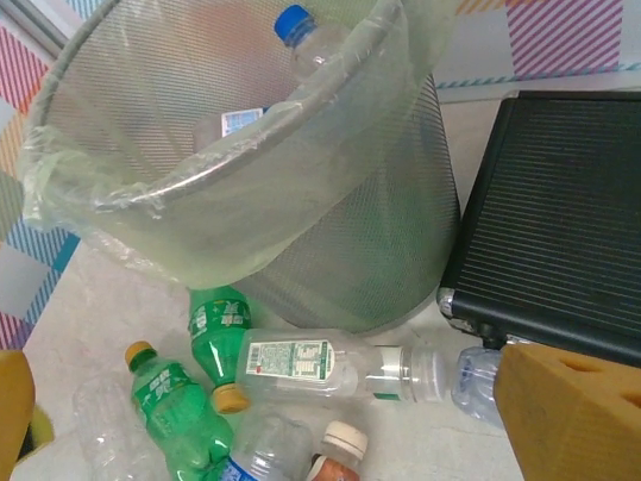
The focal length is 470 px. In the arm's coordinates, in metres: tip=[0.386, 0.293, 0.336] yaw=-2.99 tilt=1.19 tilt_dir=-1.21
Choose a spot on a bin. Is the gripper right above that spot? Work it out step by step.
Bin: at (379, 232)
Going straight down, the gripper lands: below the picture
Gap right in the picture ≈ -0.002 m
Gap up in the picture ≈ 0.134 m
Picture right, in the arm's axes = (cos(yaw), sin(yaw)) = (cos(-2.99), sin(-2.99)) = (-0.989, -0.151)
Picture up, in the arm's axes = (-sin(yaw), cos(yaw)) = (0.151, -0.989)
Move = gap right × picture right + gap up × picture up = -0.002 × (-0.989, -0.151) + 0.134 × (0.151, -0.989) = (0.022, -0.132) m
New position = tip + move = (0.386, 0.293) + (0.022, -0.132) = (0.408, 0.161) m
Length of the move = √(0.022² + (-0.132)²) = 0.134 m
Lined up (within 0.02 m)? 0.134 ≥ 0.02, so no
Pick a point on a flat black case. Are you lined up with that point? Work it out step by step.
Flat black case: at (558, 208)
Going straight down, the gripper lands: below the picture
Gap right in the picture ≈ 0.110 m
Gap up in the picture ≈ 0.168 m
Picture right, in the arm's axes = (cos(yaw), sin(yaw)) = (cos(-2.99), sin(-2.99)) = (-0.989, -0.151)
Picture up, in the arm's axes = (-sin(yaw), cos(yaw)) = (0.151, -0.989)
Move = gap right × picture right + gap up × picture up = 0.110 × (-0.989, -0.151) + 0.168 × (0.151, -0.989) = (-0.083, -0.183) m
New position = tip + move = (0.386, 0.293) + (-0.083, -0.183) = (0.303, 0.110) m
Length of the move = √((-0.083)² + (-0.183)²) = 0.201 m
Lined up (within 0.02 m)? 0.201 ≥ 0.02, so no
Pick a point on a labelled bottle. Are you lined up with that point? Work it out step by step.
Labelled bottle: at (320, 367)
Going straight down, the gripper lands: below the picture
Gap right in the picture ≈ -0.085 m
Gap up in the picture ≈ 0.094 m
Picture right, in the arm's axes = (cos(yaw), sin(yaw)) = (cos(-2.99), sin(-2.99)) = (-0.989, -0.151)
Picture up, in the arm's axes = (-sin(yaw), cos(yaw)) = (0.151, -0.989)
Move = gap right × picture right + gap up × picture up = -0.085 × (-0.989, -0.151) + 0.094 × (0.151, -0.989) = (0.098, -0.080) m
New position = tip + move = (0.386, 0.293) + (0.098, -0.080) = (0.484, 0.213) m
Length of the move = √(0.098² + (-0.080)²) = 0.127 m
Lined up (within 0.02 m)? 0.127 ≥ 0.02, so no
